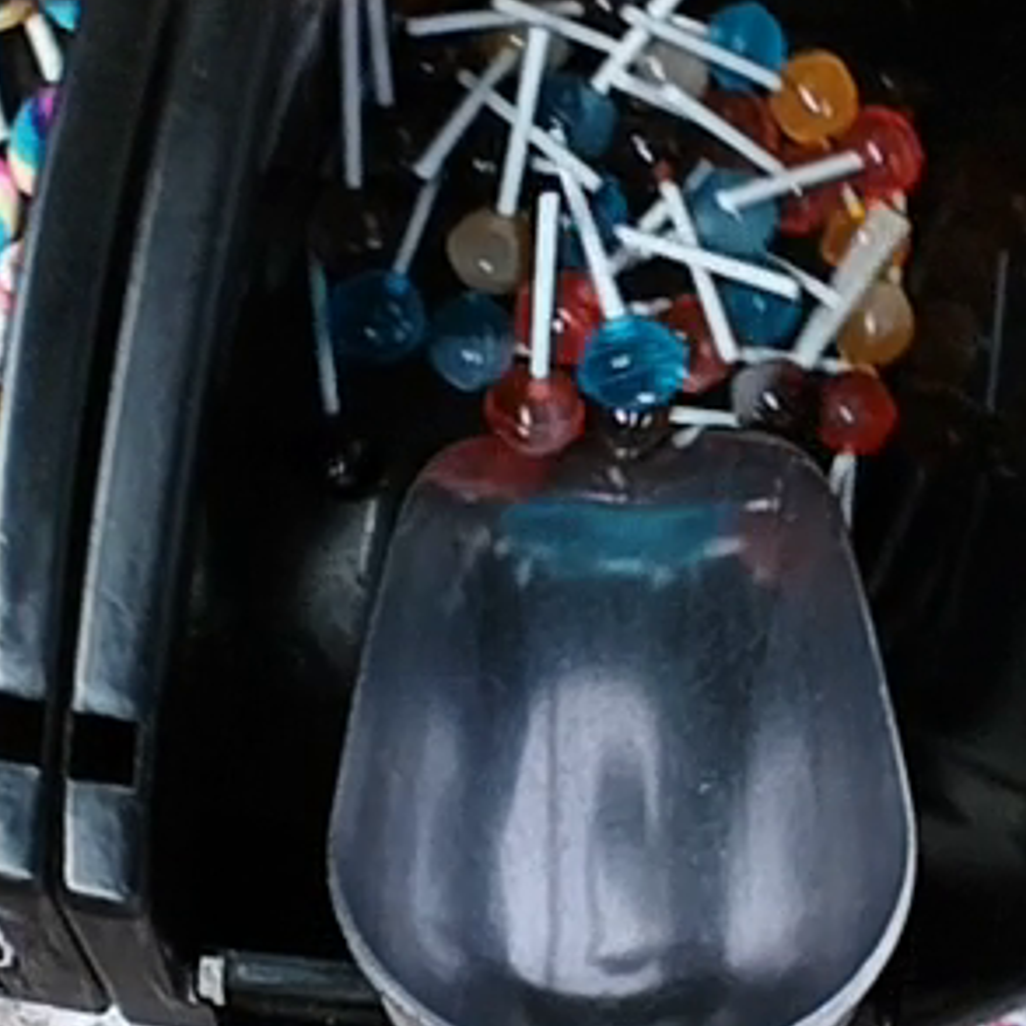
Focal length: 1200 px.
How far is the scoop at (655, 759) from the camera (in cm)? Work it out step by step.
Actual size: about 6.1 cm
Edge pixels: (344, 759), (898, 759)
Size in the image = 898 - 344 = 554 px
Distance from the camera = focal length * actual size / size in the image = 1200 * 6.1 / 554 = 13.2 cm
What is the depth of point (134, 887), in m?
0.109
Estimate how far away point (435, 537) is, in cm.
15.5
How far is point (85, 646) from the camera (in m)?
0.106
